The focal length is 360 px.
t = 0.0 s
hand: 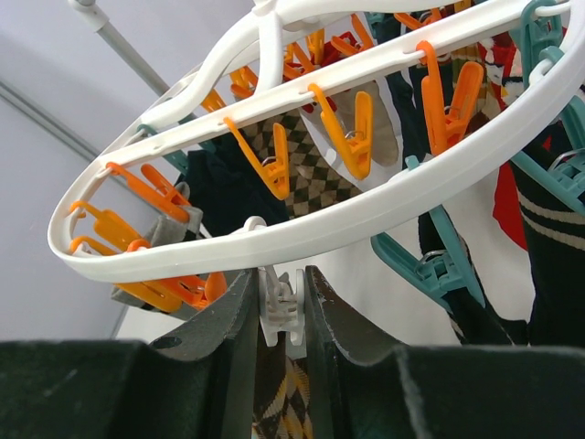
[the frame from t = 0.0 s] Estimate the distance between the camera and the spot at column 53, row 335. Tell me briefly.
About 83.9 cm from the camera.

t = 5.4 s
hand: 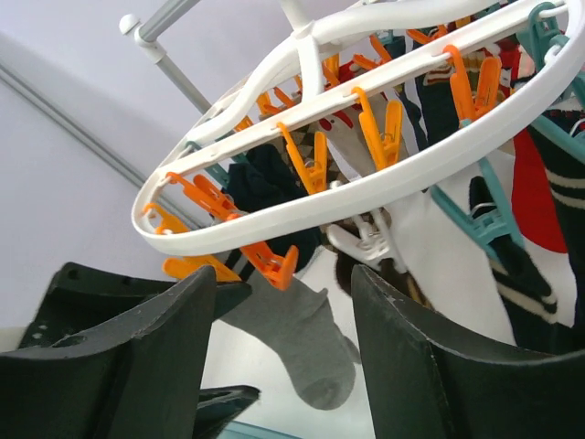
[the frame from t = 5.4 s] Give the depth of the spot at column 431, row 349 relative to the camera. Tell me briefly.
Approximately 7.2 cm.

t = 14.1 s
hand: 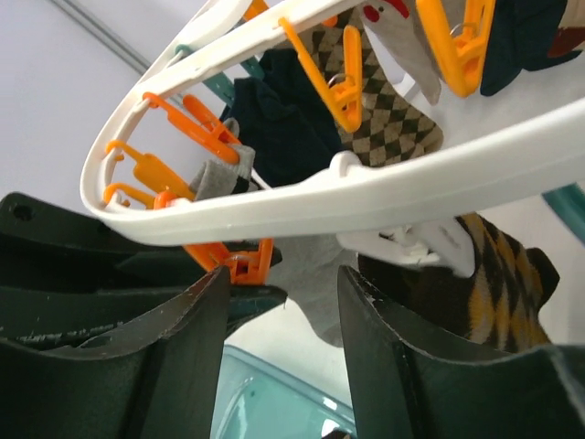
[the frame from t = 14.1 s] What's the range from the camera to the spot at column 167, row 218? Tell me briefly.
Around 12.8 cm.

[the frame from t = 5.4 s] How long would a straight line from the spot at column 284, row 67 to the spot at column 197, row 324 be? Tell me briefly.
~24.7 cm

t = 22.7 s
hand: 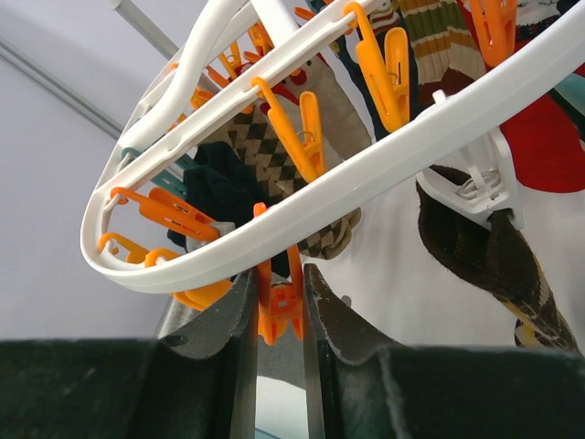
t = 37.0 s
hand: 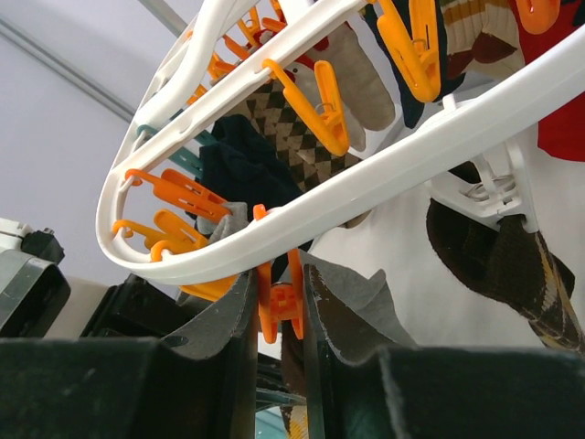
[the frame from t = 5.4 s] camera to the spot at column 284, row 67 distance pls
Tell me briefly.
30.3 cm, roughly.

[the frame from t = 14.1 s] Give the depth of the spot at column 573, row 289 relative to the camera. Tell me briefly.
About 37.5 cm from the camera.

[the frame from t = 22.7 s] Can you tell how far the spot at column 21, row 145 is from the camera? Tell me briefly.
It's roughly 77.5 cm from the lens.

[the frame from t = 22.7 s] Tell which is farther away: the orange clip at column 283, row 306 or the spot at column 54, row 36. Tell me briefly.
My answer is the spot at column 54, row 36.

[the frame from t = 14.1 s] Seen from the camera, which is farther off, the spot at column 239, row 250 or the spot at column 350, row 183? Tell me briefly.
It would be the spot at column 239, row 250.

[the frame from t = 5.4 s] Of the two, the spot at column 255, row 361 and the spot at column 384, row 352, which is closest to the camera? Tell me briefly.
The spot at column 384, row 352 is closer.

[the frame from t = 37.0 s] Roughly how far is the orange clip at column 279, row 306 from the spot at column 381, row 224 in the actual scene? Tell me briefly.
I get 45.9 cm.

